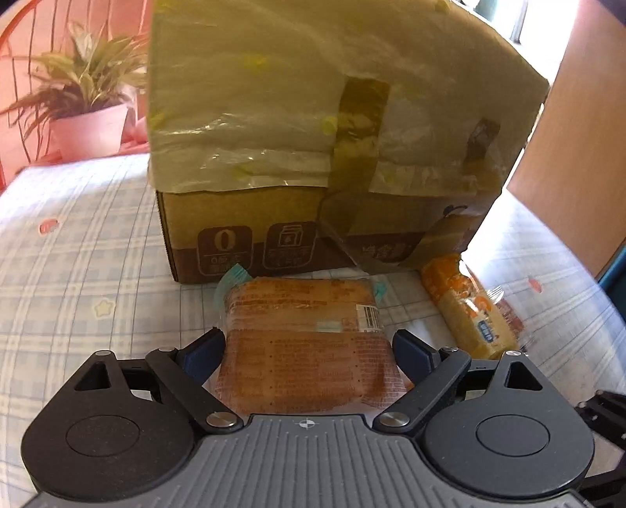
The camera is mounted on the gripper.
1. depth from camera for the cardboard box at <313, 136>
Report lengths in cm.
14.6
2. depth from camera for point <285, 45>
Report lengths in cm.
10.6
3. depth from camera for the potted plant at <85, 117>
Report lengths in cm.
31.9
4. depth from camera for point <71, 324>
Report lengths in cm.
15.8
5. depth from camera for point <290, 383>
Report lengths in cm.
12.9
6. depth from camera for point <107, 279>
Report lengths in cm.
19.2
